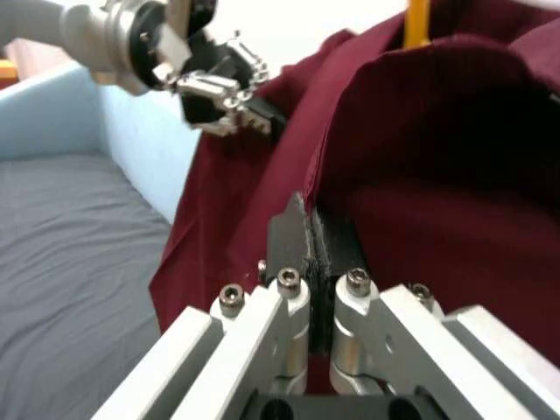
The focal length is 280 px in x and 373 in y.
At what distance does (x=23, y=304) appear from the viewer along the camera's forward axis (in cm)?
71.1

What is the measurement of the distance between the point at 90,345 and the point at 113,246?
0.292 metres

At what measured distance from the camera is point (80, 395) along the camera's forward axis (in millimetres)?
589

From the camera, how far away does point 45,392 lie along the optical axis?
587 mm

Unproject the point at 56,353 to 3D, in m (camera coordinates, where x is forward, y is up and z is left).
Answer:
(0.639, -0.242, 0.501)

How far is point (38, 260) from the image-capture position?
80.8 cm

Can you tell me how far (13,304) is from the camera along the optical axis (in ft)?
2.316

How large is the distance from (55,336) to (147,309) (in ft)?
0.659

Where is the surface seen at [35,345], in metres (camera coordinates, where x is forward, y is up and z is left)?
(0.648, -0.230, 0.557)

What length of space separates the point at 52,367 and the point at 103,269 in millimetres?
244

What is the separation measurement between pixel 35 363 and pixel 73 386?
10.6 centimetres

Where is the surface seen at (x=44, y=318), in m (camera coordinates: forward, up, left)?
(0.693, -0.196, 0.574)

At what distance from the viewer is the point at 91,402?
1.906ft

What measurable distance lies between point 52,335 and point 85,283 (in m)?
0.131

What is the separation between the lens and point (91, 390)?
598 millimetres

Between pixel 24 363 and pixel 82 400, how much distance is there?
16.3cm

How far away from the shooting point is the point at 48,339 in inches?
25.87

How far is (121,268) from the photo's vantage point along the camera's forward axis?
84.0 cm
